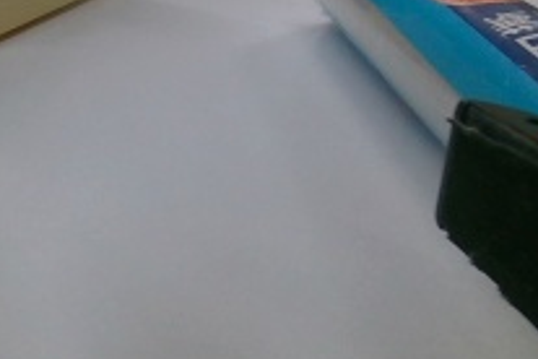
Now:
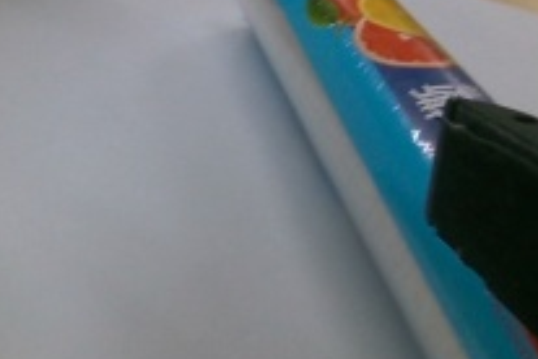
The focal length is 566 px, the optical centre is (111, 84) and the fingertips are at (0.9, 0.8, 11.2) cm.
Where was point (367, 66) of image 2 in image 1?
[447, 9]
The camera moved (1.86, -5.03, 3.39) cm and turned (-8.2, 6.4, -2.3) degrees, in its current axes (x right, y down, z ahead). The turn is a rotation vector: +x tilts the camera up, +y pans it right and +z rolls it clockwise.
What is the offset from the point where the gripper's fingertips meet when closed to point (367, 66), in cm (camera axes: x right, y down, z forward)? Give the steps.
Same point in image 1: (447, 9)
Lens distortion: small
Corrected for the turn = (447, 9) rotated by (8.2, -6.4, 2.3) degrees = (378, -57)
Disparity in y = -57 − 66 = -123 px
Pixels from centre = -57 − 84 = -141 px
Depth = (focal length × move down − pixels from centre × move ahead) ÷ disparity = (566 × (-5.03) − (-141) × 3.39) ÷ (-123) = (-2846.98 − (-477.99)) ÷ (-123) = -2368.99 ÷ (-123) = 19.3 cm
Right of the camera = (x − centre x) × depth ÷ focal length = (367 − 111) × 19.3 ÷ 566 = 8.7 cm
Down from the camera = (y − centre y) × depth ÷ focal length = (66 − 84) × 19.3 ÷ 566 = -0.6 cm
Offset = (right, down, depth) − fingertips = (8.7, -0.6, 19.3) − (0.9, 0.8, 11.2) = (7.8, -1.4, 8.1) cm
Would closing now pinch that exact spot? no
